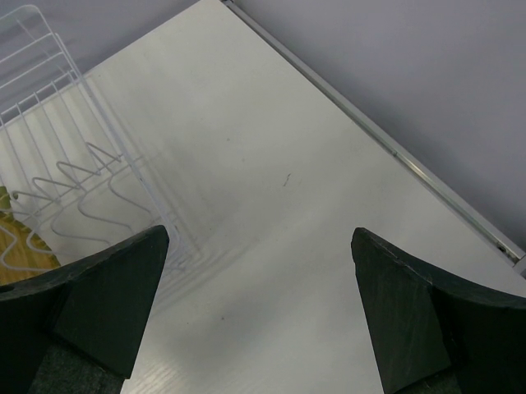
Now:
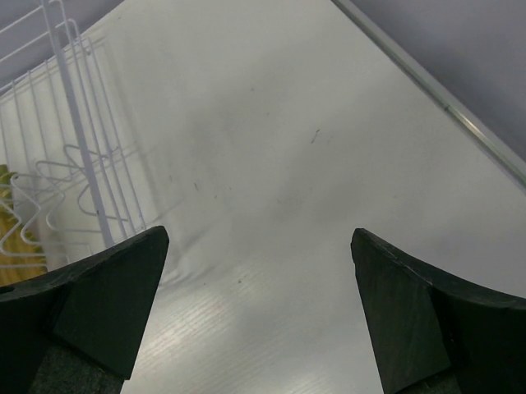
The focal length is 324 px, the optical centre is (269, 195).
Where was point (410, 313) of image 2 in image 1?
on the gripper
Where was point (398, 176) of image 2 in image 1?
[361, 213]
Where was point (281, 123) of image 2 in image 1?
[256, 169]
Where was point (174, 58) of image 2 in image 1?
[155, 112]
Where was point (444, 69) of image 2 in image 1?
[391, 123]
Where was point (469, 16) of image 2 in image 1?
[407, 84]
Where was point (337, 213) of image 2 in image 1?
[311, 248]
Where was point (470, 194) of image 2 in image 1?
[422, 226]
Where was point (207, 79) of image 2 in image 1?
[186, 130]
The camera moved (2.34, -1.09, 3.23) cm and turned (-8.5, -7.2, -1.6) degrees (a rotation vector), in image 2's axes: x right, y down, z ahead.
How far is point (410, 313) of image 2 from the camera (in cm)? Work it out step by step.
In image 1: it moves with the camera, so can't triangulate
Depth: about 8.7 cm
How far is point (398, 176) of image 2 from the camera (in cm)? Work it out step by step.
In image 1: (361, 213)
Lens distortion: small
With the camera's turn undone = (361, 213) rotated by (8.5, 7.2, 1.6) degrees = (407, 168)
Disparity in x = 407 - 398 = 9 px, too small to triangulate
Depth: about 33.3 cm
